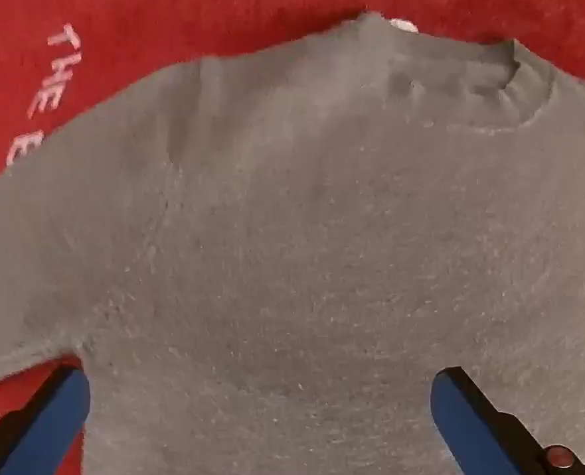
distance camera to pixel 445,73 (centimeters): 20.0
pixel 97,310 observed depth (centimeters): 17.7
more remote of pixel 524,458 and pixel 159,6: pixel 159,6
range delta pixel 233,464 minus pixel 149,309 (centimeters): -2.2
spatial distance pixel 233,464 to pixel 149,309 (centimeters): 7.6
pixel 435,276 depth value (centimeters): 16.3
